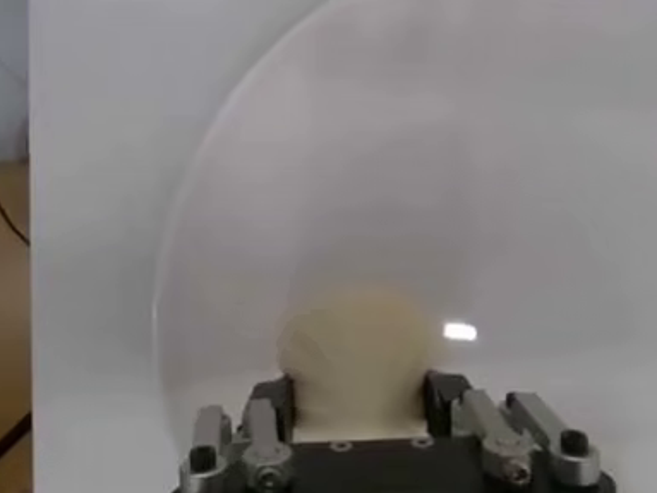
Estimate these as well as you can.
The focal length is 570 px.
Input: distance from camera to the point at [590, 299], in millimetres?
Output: Roughly 255 mm from the viewpoint.
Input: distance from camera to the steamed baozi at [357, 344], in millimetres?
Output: About 230 mm from the camera.
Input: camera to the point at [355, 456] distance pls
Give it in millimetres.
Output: Around 155 mm.
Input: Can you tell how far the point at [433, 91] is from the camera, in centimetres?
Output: I'd say 23.6 cm.
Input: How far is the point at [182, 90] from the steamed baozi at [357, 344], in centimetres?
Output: It's about 12.9 cm.
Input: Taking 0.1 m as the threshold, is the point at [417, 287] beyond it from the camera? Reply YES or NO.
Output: YES
